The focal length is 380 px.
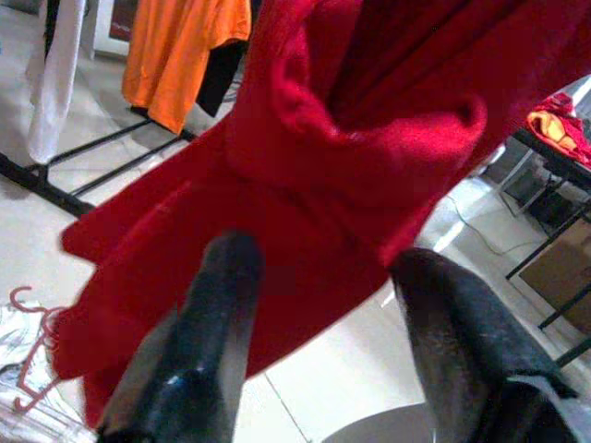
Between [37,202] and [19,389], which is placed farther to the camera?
[37,202]

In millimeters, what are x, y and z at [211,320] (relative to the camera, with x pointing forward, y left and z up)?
(64, 15, -17)

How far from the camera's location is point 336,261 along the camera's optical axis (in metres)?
0.108

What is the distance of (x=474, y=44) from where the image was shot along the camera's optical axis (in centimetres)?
8.1

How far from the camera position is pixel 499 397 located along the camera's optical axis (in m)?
0.058

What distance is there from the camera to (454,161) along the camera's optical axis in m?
0.080

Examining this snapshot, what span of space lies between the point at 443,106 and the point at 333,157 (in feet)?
0.089

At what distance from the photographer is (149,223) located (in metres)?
0.125

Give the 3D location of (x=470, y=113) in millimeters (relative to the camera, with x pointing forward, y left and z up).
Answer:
(81, -38, 23)

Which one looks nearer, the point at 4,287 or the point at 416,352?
the point at 416,352

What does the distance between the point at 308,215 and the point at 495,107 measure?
52 mm

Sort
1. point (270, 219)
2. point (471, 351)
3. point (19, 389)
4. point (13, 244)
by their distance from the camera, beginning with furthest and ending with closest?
point (13, 244)
point (19, 389)
point (270, 219)
point (471, 351)

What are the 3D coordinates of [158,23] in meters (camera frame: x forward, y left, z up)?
(1.049, 0.394, 0.560)

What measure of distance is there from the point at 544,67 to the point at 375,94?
1.41 inches

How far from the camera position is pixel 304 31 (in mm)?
76

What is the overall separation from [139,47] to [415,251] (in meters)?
1.201

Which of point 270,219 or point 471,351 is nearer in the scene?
point 471,351

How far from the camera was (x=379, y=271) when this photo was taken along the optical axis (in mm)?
106

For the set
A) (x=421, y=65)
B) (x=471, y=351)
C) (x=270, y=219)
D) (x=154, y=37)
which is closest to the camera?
(x=471, y=351)

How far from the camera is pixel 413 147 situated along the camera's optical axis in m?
0.077

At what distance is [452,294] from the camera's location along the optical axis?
7.2 centimetres

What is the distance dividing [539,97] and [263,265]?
79 mm

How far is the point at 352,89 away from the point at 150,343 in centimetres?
7.2
